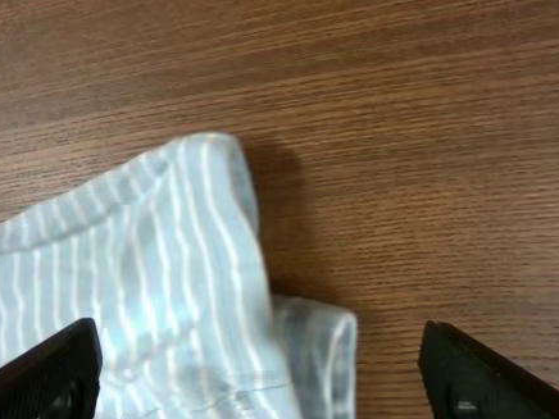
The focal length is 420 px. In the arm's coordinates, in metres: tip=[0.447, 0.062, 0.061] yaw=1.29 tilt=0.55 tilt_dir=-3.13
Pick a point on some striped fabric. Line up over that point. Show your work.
Striped fabric: at (130, 254)
Where the gripper would land: (302, 293)
Gap right in the image ≈ -0.075 m
Gap up in the image ≈ 0.014 m
Image right, in the arm's axes = (cos(yaw), sin(yaw)) = (cos(1.29), sin(1.29)) = (0.277, 0.961)
Image up, in the arm's axes = (-sin(yaw), cos(yaw)) = (-0.961, 0.277)
Move = gap right × image right + gap up × image up = -0.075 × (0.277, 0.961) + 0.014 × (-0.961, 0.277) = (-0.034, -0.068) m
Goal = tip + move = (0.447, 0.062) + (-0.034, -0.068) = (0.413, -0.006) m
Distance to move = √((-0.034)² + (-0.068)²) = 0.076 m
Lined up already (within 0.02 m)? 0.076 ≥ 0.02, so no
